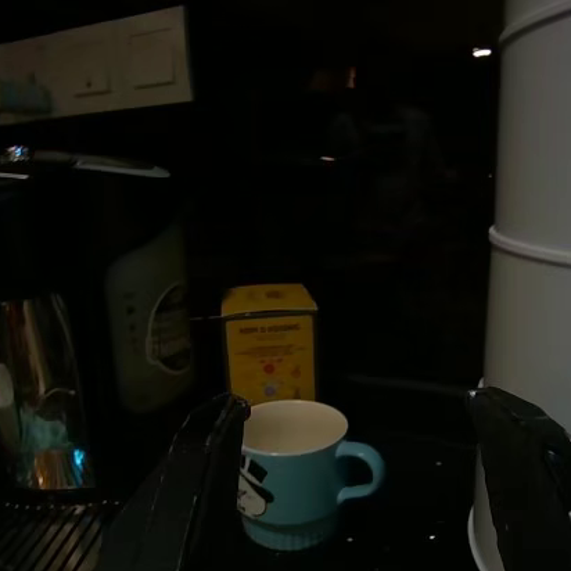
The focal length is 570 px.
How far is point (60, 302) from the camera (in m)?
0.370
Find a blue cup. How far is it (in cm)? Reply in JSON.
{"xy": [293, 488], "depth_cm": 36.8}
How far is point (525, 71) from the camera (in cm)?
23.3
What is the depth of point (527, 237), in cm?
24.8
